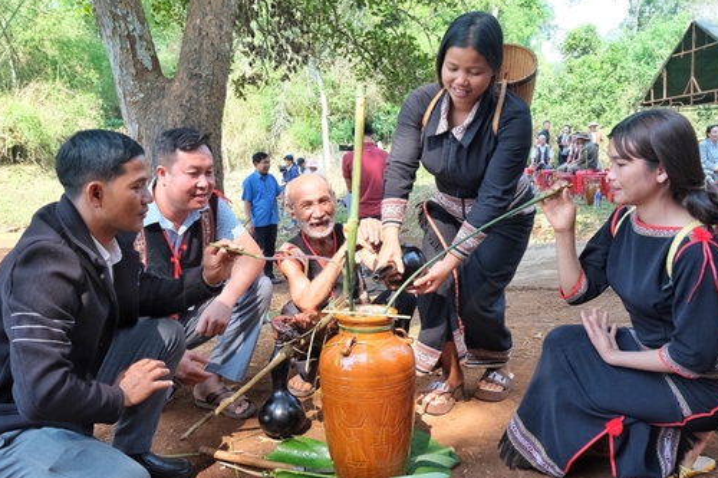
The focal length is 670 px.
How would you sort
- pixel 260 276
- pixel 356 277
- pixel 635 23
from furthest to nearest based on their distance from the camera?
1. pixel 635 23
2. pixel 260 276
3. pixel 356 277

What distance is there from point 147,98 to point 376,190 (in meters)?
2.92

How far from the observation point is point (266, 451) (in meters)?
2.78

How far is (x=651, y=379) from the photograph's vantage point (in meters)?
2.29

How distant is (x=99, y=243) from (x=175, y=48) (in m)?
26.6

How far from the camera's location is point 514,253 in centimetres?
303

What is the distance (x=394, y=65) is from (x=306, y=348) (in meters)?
5.21

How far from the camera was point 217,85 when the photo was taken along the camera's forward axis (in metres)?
5.14

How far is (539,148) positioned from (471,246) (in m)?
15.0

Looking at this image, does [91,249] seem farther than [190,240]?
No

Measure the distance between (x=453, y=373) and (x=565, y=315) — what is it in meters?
2.38

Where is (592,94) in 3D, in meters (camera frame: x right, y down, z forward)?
(8.14, -5.06, 23.69)

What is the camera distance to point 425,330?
3.09m

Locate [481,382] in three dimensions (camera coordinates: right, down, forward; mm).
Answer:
(597, 700, 3261)

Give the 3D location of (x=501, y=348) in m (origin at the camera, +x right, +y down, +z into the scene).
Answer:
(0.68, 0.52, 3.21)

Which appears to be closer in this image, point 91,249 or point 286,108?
point 91,249

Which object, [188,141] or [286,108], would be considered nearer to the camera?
[188,141]

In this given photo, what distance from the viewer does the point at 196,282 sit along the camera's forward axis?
2.69 meters

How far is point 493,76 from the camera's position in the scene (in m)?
2.76

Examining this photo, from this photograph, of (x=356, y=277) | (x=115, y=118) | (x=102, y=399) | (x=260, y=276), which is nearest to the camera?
(x=102, y=399)

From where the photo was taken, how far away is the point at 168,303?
2662 millimetres

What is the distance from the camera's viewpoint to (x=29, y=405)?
1.84 meters

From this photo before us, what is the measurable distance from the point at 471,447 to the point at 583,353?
0.63m
